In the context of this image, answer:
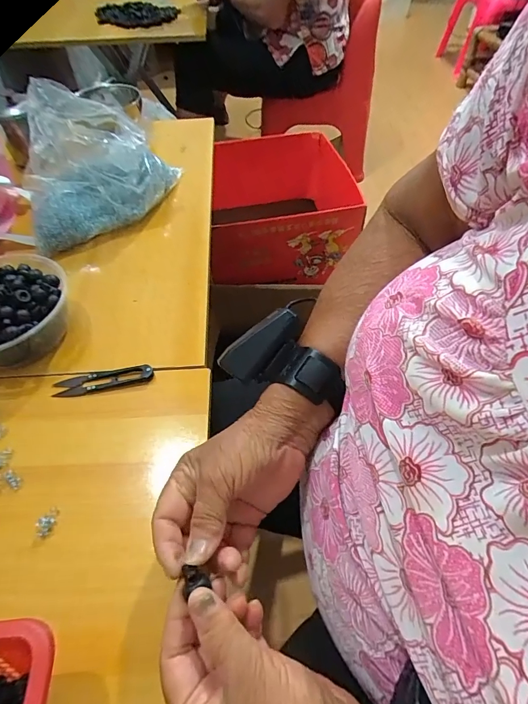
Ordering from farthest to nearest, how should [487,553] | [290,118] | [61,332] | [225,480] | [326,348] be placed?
[290,118] > [61,332] > [326,348] > [225,480] > [487,553]

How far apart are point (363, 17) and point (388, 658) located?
63.55 inches

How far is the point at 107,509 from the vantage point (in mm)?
344

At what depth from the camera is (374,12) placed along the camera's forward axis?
4.214 feet

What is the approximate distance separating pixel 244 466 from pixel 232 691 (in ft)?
0.385

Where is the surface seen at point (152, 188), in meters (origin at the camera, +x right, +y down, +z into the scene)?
(-0.161, -0.235, 0.572)

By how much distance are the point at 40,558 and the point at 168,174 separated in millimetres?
525

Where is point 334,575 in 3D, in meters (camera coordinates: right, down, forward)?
(0.046, 0.148, 0.262)

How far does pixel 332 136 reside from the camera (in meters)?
1.598

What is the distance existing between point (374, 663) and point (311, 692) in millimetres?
56

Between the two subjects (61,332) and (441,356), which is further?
(61,332)

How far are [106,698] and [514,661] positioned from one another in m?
0.267

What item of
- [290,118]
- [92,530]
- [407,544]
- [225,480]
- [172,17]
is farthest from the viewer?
[290,118]

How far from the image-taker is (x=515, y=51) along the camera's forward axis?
186 mm

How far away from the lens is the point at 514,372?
150mm

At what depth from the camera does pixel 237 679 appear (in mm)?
209

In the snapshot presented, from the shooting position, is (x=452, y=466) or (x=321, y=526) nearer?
(x=452, y=466)

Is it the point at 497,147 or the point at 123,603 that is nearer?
the point at 497,147

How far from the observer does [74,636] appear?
0.291 m

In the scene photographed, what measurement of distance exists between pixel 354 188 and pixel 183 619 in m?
1.305

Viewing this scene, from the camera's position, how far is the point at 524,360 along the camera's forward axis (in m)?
0.148

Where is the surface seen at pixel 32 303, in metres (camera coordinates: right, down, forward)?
(-0.239, -0.050, 0.409)

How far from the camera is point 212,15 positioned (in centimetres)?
112.8
